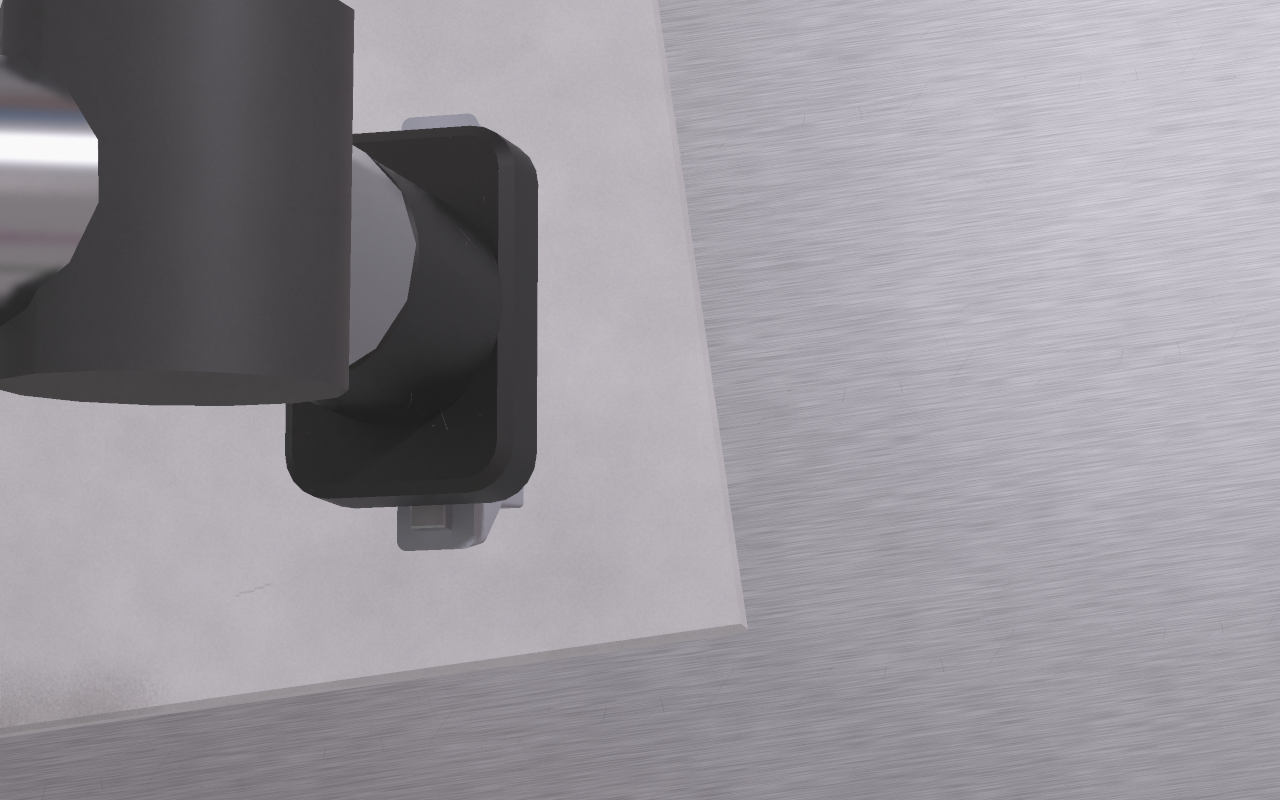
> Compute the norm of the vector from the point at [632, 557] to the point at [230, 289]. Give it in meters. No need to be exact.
0.5
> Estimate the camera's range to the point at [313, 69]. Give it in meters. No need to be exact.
0.9
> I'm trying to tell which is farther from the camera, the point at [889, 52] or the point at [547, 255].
point at [889, 52]
